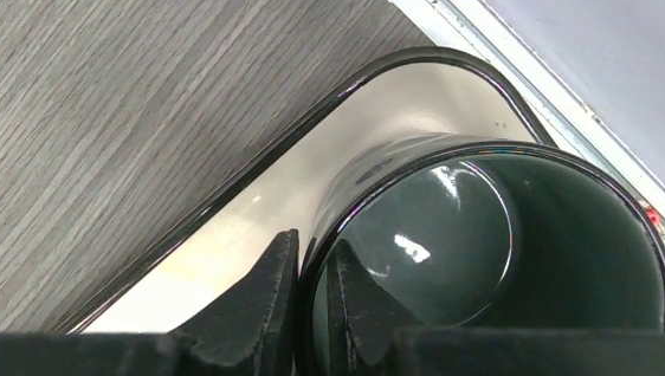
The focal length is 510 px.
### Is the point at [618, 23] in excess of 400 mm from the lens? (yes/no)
No

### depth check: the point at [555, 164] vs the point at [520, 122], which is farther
The point at [520, 122]

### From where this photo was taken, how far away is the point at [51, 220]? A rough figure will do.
195 mm

